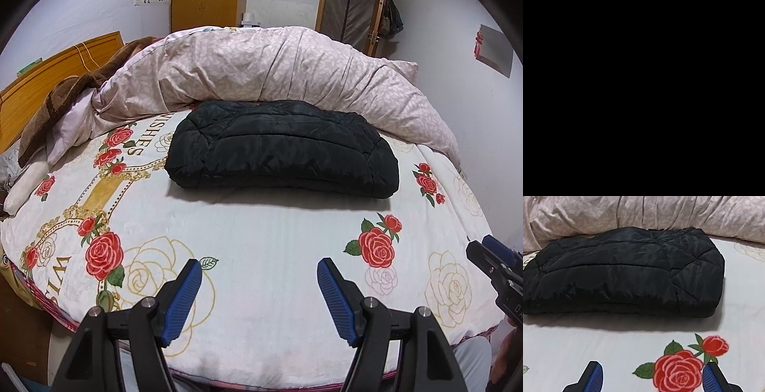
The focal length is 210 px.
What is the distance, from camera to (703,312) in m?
0.379

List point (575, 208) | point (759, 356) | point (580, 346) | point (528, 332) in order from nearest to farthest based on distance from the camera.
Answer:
point (759, 356)
point (580, 346)
point (528, 332)
point (575, 208)

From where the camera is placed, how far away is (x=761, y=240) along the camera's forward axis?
23.99 inches

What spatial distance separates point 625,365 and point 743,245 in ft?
1.835

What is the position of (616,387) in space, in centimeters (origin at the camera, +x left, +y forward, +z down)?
(4.9, 32.1, 15.8)

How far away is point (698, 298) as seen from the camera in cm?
36.9

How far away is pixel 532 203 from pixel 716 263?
0.775m

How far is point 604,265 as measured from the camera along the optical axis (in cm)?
41.5

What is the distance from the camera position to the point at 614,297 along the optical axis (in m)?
0.389

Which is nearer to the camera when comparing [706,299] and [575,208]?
[706,299]

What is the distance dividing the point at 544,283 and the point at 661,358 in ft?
1.008

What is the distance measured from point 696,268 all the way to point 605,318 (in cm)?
22.2

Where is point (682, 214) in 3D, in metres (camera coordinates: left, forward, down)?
(-0.134, 0.698, -0.290)

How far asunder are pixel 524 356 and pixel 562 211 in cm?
57.1

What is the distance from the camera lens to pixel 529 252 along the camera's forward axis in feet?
2.593

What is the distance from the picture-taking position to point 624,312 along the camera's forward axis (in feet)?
1.353

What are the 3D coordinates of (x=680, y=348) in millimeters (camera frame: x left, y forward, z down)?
(-67, 367, 101)

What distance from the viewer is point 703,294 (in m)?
0.371

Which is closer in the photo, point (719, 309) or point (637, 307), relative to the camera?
point (637, 307)

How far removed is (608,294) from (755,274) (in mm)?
400

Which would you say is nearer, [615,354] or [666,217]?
[615,354]

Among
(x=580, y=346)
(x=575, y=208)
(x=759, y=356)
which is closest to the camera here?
(x=759, y=356)

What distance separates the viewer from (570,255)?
0.467 metres
